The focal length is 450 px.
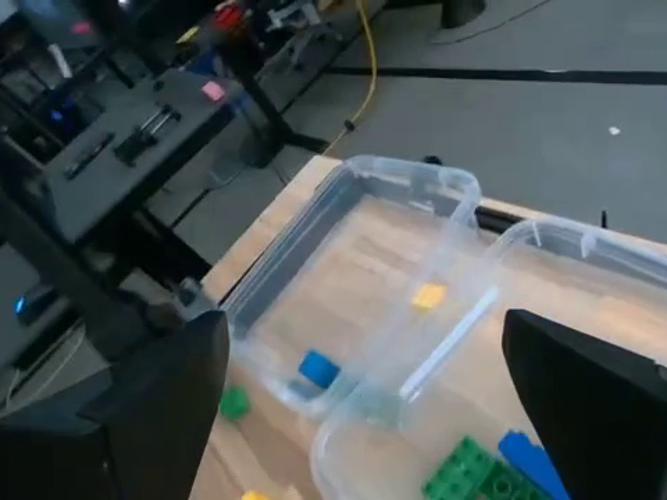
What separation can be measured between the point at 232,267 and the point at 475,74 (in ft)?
6.53

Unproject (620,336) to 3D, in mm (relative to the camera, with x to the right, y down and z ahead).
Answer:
(254, 77, 401)

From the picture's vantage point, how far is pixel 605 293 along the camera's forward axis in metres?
0.43

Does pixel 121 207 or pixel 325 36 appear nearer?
pixel 121 207

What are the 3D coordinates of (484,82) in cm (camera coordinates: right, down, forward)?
(73.2, -81.6, 219.8)

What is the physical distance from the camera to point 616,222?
4.643 feet

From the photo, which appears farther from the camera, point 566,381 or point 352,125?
point 352,125

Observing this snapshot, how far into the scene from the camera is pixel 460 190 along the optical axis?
1.551ft

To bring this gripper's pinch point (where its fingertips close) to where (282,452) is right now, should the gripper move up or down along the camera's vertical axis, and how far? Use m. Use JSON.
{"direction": "down", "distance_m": 0.207}

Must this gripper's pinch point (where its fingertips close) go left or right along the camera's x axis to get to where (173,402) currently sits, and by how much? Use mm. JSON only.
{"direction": "left", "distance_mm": 37}

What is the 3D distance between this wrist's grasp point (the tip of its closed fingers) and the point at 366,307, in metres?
0.46

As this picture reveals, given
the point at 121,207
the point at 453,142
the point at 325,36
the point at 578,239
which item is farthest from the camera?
the point at 325,36

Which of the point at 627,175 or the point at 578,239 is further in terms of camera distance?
the point at 627,175

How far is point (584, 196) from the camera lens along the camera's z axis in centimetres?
152.8

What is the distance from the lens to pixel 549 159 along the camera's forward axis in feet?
5.59

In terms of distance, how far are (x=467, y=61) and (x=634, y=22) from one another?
735 mm

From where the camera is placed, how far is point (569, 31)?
6.938 feet

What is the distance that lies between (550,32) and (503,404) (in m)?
2.31

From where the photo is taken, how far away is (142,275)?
96.3 centimetres

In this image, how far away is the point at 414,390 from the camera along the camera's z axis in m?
0.34

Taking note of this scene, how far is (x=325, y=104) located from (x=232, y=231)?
104.8 centimetres

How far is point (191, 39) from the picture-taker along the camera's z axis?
2.21 meters

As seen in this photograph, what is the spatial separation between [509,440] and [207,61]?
2556 mm

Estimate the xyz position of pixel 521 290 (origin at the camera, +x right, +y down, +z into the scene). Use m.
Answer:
(0.198, 0.043, 0.476)

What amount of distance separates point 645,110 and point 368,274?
61.96 inches

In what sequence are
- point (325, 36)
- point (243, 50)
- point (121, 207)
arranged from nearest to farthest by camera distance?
point (121, 207)
point (243, 50)
point (325, 36)

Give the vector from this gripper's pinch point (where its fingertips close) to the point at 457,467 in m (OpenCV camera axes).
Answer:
(0.097, 0.168, 0.276)
